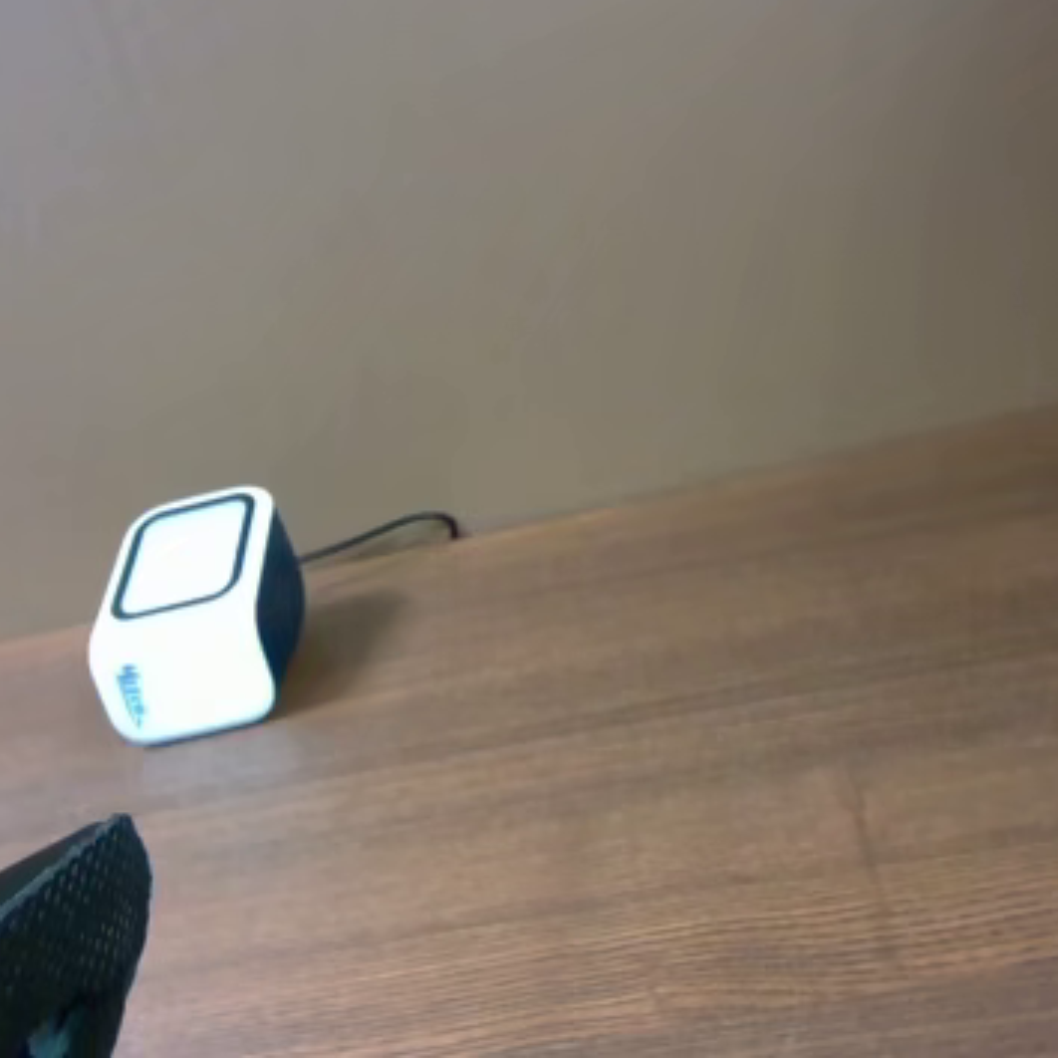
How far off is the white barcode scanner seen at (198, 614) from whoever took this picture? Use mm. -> Depth: 481 mm.
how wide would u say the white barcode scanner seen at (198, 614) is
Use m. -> My estimate is 0.110 m.
